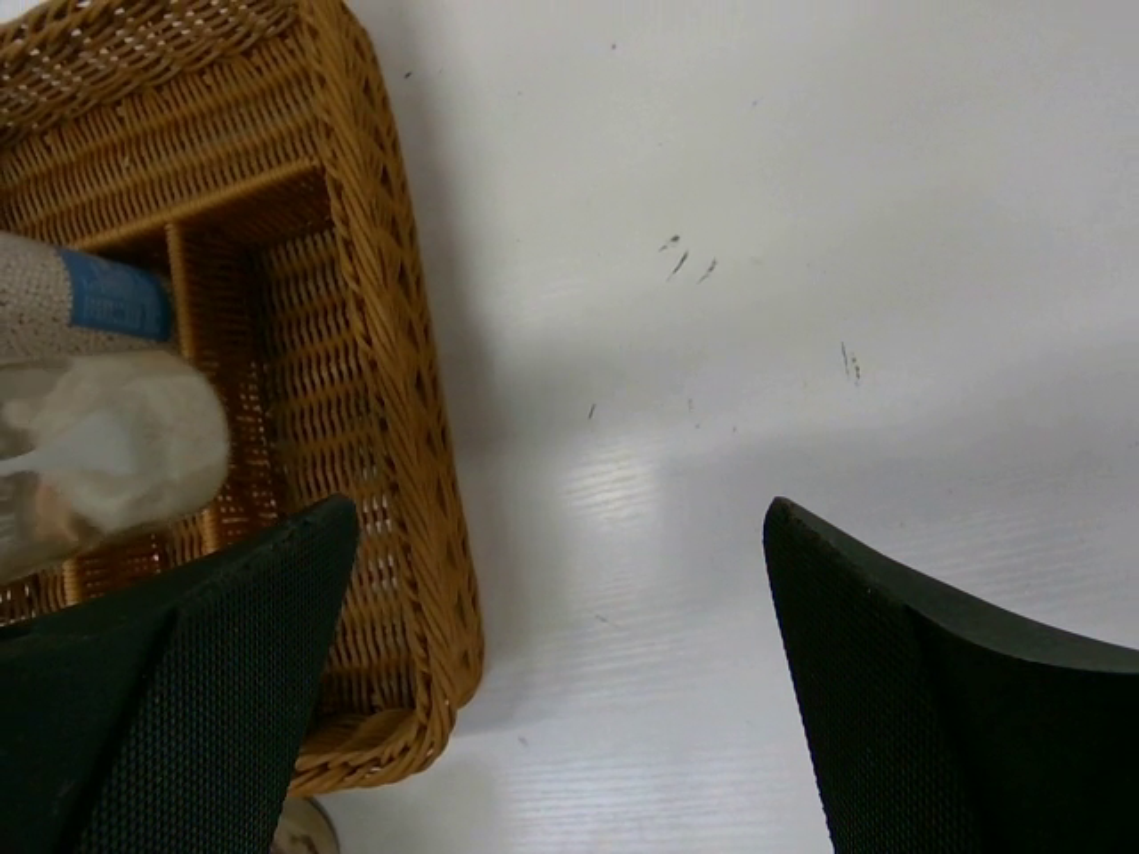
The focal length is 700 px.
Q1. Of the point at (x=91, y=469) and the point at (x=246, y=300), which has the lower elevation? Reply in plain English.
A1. It's the point at (x=246, y=300).

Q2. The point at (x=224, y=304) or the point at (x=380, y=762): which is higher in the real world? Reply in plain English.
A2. The point at (x=380, y=762) is higher.

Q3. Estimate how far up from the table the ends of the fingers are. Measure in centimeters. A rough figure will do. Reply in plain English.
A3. The tips are 18 centimeters up.

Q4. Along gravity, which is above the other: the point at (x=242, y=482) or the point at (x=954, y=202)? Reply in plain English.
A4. It's the point at (x=242, y=482).

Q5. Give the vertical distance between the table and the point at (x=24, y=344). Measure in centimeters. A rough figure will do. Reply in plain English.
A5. It's 11 centimeters up.

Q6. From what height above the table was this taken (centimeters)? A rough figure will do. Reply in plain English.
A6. The camera is at 32 centimeters.

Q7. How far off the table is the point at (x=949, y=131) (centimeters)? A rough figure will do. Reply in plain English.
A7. It's 0 centimeters up.

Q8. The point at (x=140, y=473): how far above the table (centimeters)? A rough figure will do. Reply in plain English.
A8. Its height is 15 centimeters.

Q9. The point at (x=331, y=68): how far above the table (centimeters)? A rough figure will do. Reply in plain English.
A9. Its height is 6 centimeters.

